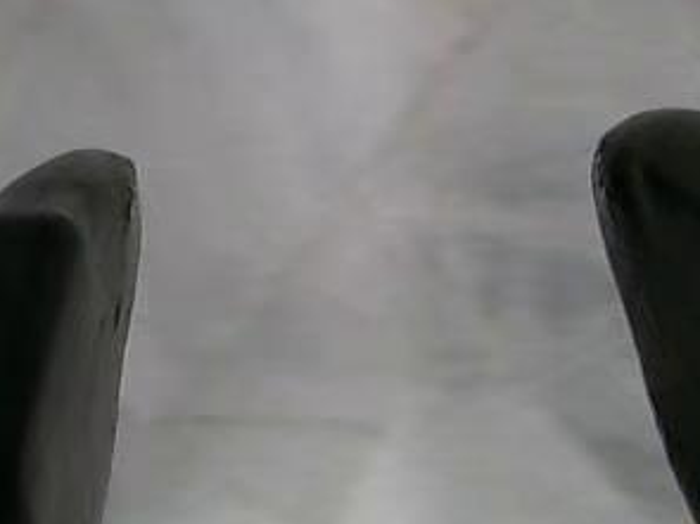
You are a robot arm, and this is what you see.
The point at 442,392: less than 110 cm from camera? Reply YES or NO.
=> YES
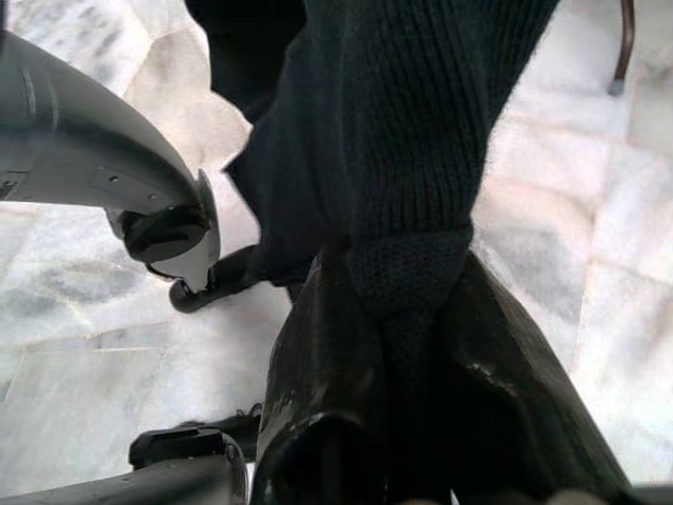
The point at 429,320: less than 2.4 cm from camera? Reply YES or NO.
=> NO
